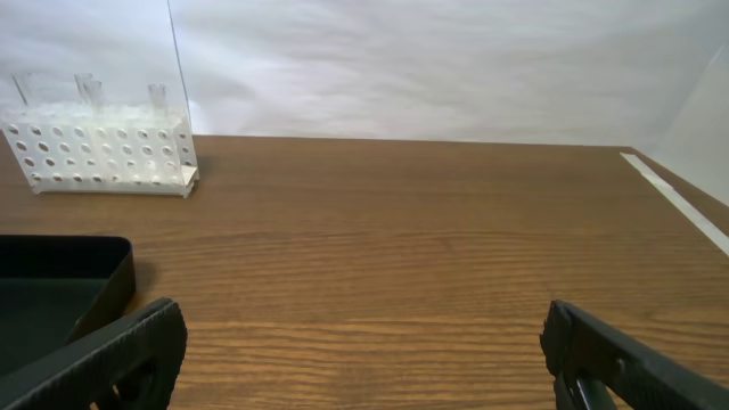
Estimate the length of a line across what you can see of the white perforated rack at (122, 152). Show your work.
True size ≈ 8.7 cm
Edges: (98, 192), (100, 115)
Size in pixels = √((100 − 98)² + (192 − 115)²) = 77 px
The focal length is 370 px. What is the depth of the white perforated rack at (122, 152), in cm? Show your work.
Distance = focal length × true size ÷ size in pixels = 370 × 8.7 ÷ 77 = 41.8 cm
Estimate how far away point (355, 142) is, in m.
0.615
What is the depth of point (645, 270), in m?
0.394
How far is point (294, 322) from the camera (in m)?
0.307
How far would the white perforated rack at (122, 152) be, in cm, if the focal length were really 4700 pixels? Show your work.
Distance = focal length × true size ÷ size in pixels = 4700 × 8.7 ÷ 77 = 531.0 cm
